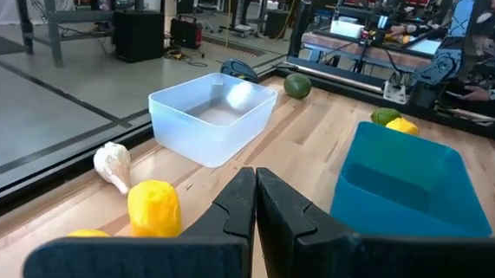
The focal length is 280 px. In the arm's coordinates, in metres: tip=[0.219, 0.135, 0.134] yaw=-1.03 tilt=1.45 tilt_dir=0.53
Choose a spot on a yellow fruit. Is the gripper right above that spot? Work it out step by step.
Yellow fruit: pixel (153, 203)
Going straight down, the gripper lands: below the image
Offset right in the image ≈ -0.066 m
Offset up in the image ≈ 0.097 m
Image right, in the arm's axes = (cos(yaw), sin(yaw)) = (cos(-1.03), sin(-1.03)) = (0.515, -0.857)
Image up, in the arm's axes = (-sin(yaw), cos(yaw)) = (0.857, 0.515)
Move = offset right × image right + offset up × image up = -0.066 × (0.515, -0.857) + 0.097 × (0.857, 0.515) = (0.049, 0.107) m
Target = tip + move = (0.219, 0.135) + (0.049, 0.107) = (0.268, 0.242) m
Length of the move = √(0.049² + 0.107²) = 0.118 m
Lined up (within 0.02 m)? 0.118 ≥ 0.02, so no
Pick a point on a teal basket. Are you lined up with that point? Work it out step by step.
Teal basket: pixel (406, 196)
Going straight down, the gripper lands: below the image
Offset right in the image ≈ 0.240 m
Offset up in the image ≈ 0.205 m
Image right, in the arm's axes = (cos(yaw), sin(yaw)) = (cos(-1.03), sin(-1.03)) = (0.515, -0.857)
Image up, in the arm's axes = (-sin(yaw), cos(yaw)) = (0.857, 0.515)
Move = offset right × image right + offset up × image up = 0.240 × (0.515, -0.857) + 0.205 × (0.857, 0.515) = (0.299, -0.100) m
Target = tip + move = (0.219, 0.135) + (0.299, -0.100) = (0.518, 0.035) m
Length of the move = √(0.299² + (-0.100)²) = 0.315 m
Lined up (within 0.02 m)? 0.315 ≥ 0.02, so no
